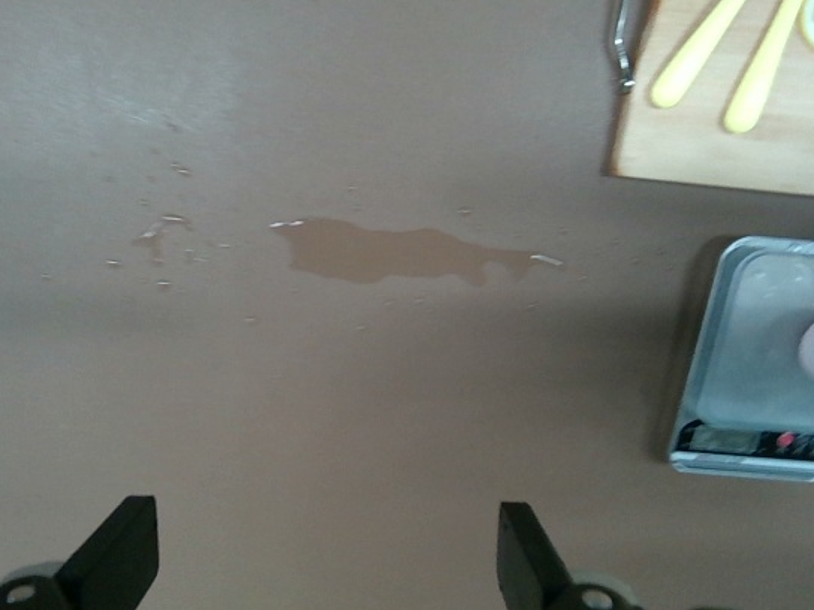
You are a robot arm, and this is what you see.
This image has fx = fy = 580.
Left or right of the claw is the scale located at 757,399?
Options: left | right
right
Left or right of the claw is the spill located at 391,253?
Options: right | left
right
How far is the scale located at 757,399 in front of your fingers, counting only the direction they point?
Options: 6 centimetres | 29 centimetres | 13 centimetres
29 centimetres
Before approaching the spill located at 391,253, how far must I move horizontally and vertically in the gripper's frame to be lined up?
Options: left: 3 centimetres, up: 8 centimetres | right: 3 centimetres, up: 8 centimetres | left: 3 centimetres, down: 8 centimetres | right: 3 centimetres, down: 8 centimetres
right: 3 centimetres, up: 8 centimetres
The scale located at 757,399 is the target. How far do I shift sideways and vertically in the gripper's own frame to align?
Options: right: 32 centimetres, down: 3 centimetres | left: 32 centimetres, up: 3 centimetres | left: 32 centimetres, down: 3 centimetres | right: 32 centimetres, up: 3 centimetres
right: 32 centimetres, down: 3 centimetres
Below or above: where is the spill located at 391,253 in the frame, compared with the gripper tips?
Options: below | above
above
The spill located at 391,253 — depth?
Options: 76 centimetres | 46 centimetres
46 centimetres
